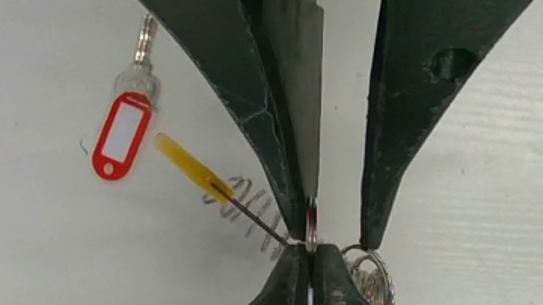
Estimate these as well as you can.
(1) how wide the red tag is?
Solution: 2 centimeters
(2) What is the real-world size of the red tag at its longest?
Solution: 5 centimeters
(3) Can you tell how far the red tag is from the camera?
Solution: 31 centimeters
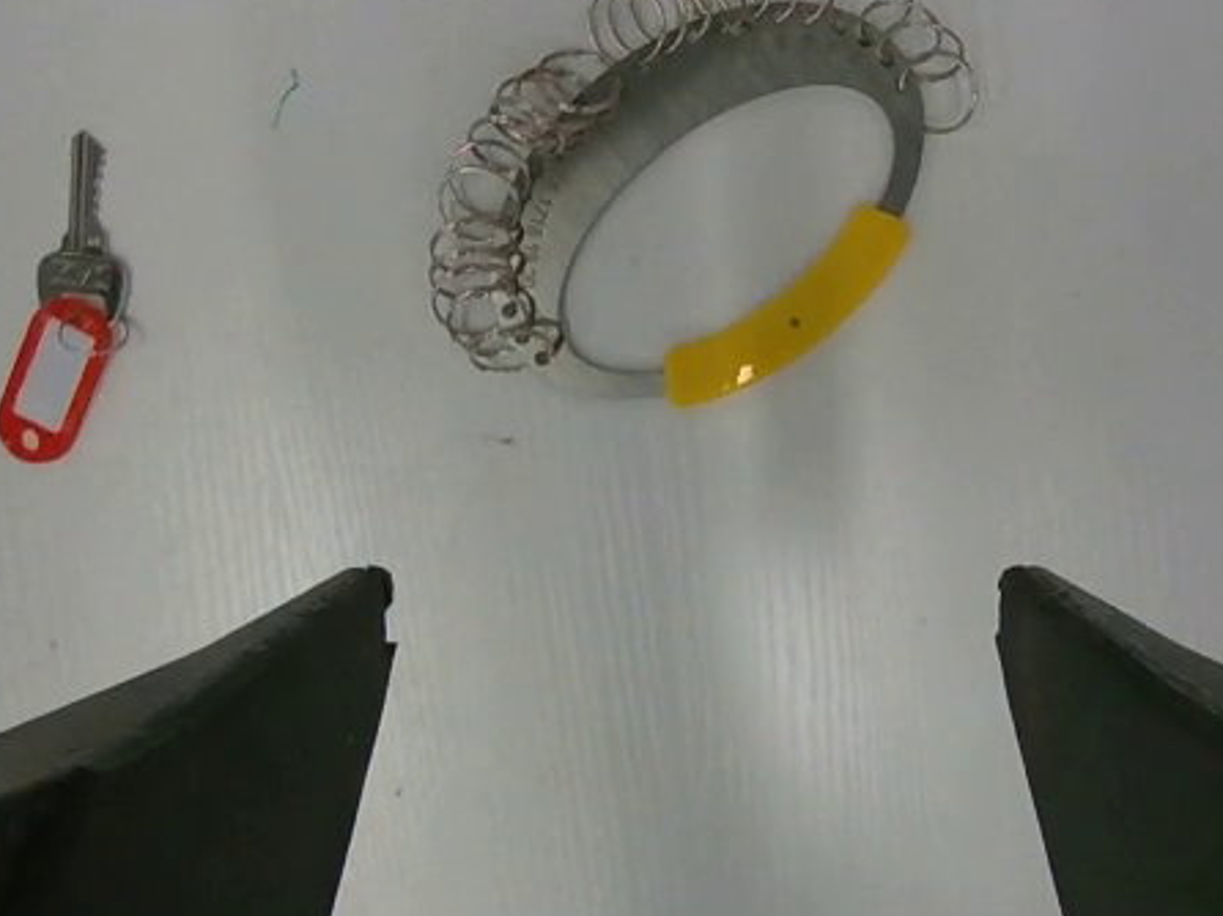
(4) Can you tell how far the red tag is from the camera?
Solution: 30 centimeters
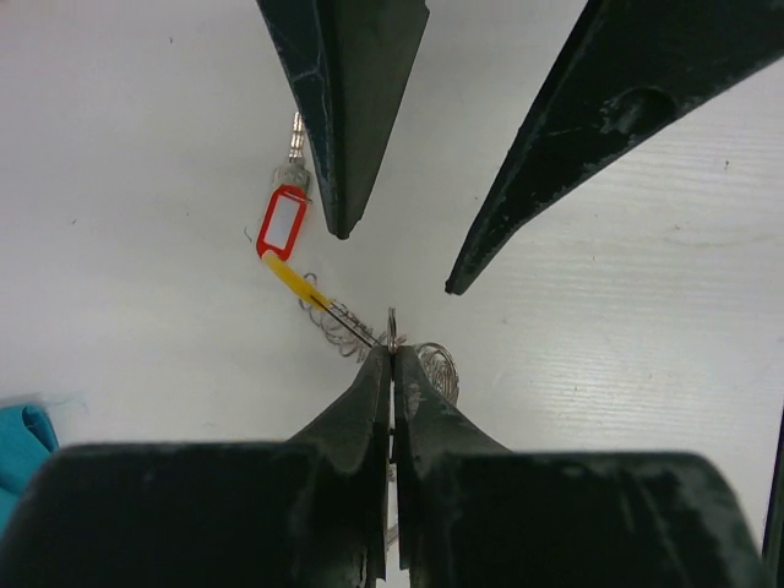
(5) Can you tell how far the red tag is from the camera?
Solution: 28 centimeters
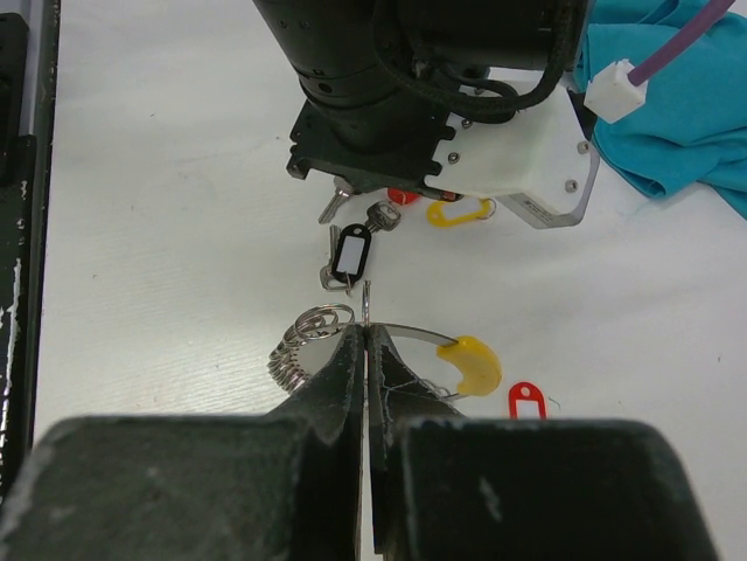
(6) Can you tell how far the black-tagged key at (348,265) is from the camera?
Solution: 31 centimeters
